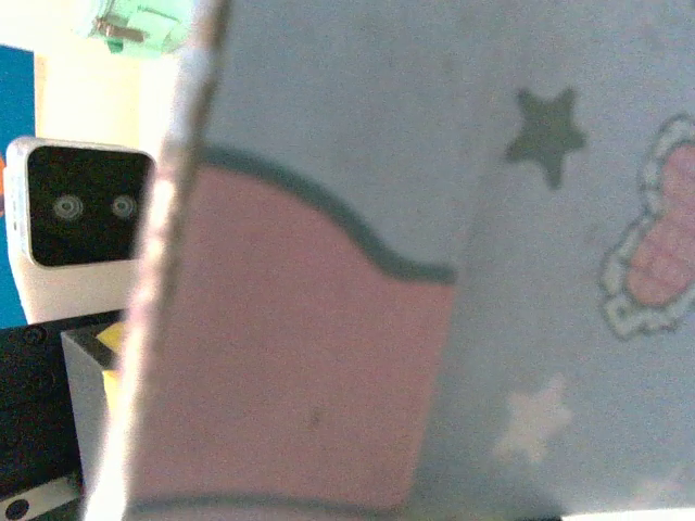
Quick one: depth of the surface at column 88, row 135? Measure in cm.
Roughly 65.8 cm.

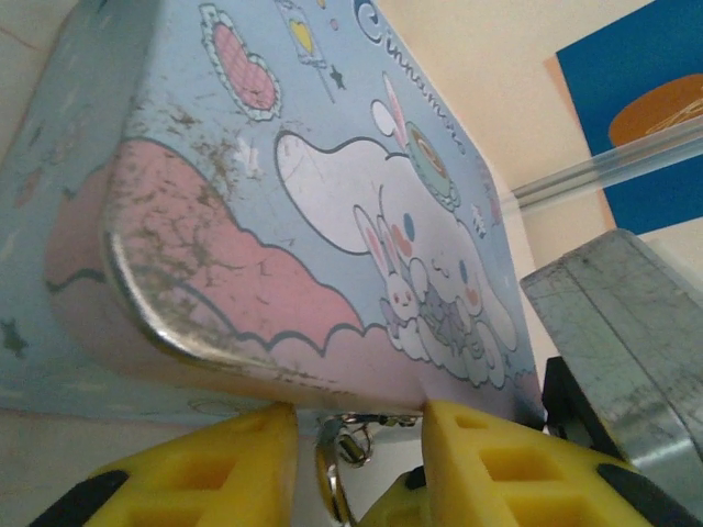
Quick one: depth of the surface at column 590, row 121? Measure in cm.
Roughly 62.6 cm.

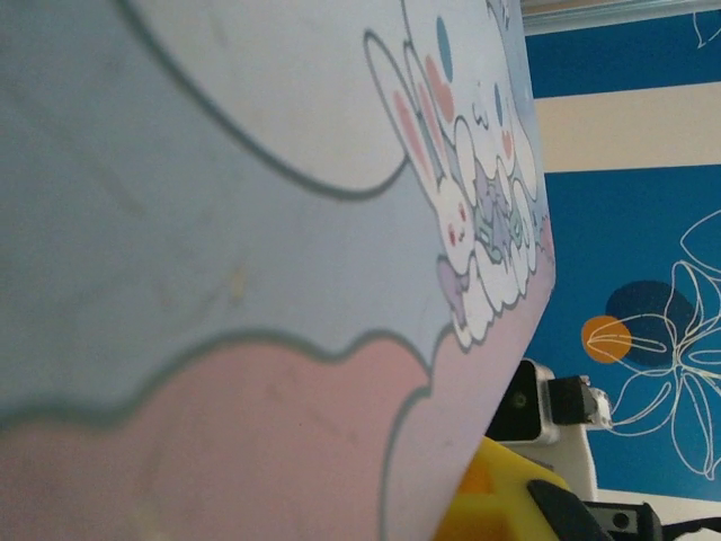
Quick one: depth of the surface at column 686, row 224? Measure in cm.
Roughly 56.9 cm.

